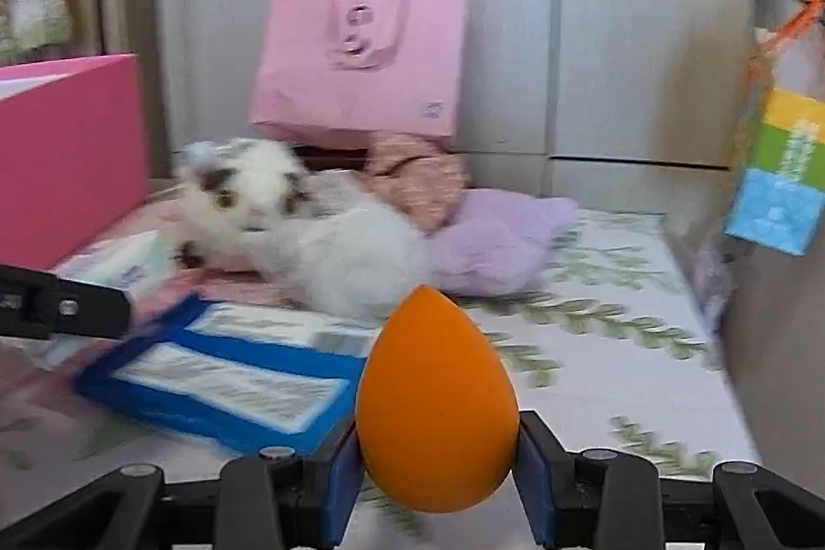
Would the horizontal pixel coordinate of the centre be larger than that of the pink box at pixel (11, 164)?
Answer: Yes.
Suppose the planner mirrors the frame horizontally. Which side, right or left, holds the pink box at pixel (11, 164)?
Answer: Right.
